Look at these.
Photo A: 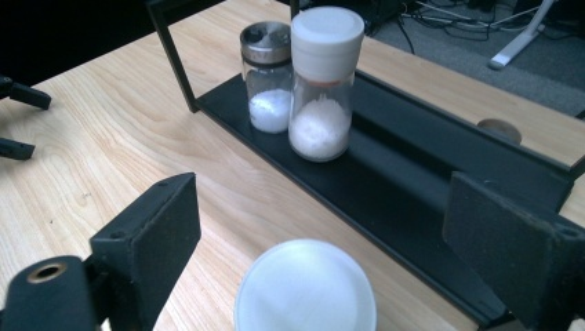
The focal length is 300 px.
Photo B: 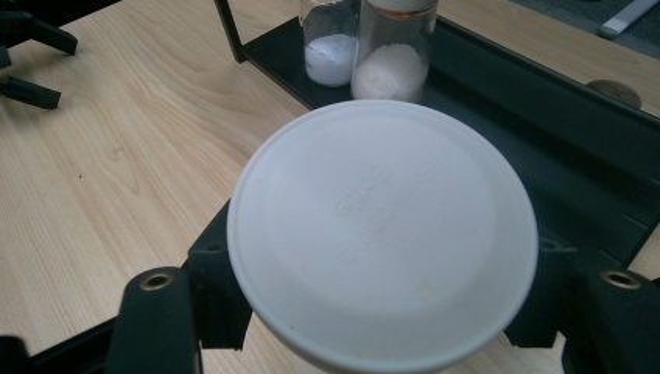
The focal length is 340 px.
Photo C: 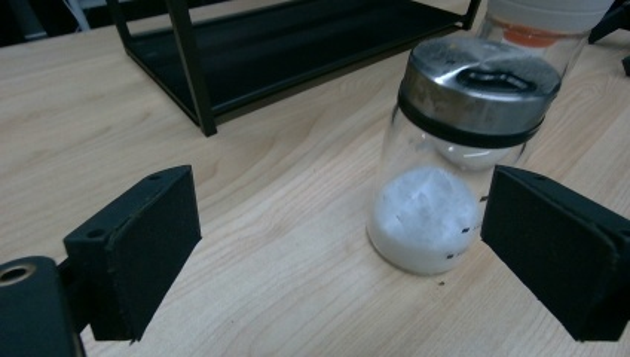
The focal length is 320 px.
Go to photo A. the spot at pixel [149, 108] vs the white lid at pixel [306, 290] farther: the spot at pixel [149, 108]
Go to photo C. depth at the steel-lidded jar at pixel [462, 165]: 11.1 centimetres
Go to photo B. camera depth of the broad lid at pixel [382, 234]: 7.1 centimetres
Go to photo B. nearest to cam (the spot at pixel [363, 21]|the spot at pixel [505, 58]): the spot at pixel [363, 21]
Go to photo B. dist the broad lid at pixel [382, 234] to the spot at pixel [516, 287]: 2.7 centimetres
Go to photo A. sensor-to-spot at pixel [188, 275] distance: 26.1 centimetres
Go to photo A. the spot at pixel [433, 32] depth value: 178.5 centimetres
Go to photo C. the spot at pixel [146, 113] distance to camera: 24.3 centimetres
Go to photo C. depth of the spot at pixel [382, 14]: 43.0 centimetres
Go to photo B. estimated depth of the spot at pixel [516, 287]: 6.4 centimetres
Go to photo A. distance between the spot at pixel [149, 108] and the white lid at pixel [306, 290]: 36.6 centimetres
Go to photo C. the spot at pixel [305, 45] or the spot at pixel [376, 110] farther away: the spot at pixel [305, 45]
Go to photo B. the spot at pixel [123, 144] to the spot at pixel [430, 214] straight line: 33.2 centimetres
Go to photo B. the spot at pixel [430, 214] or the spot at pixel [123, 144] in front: the spot at pixel [430, 214]
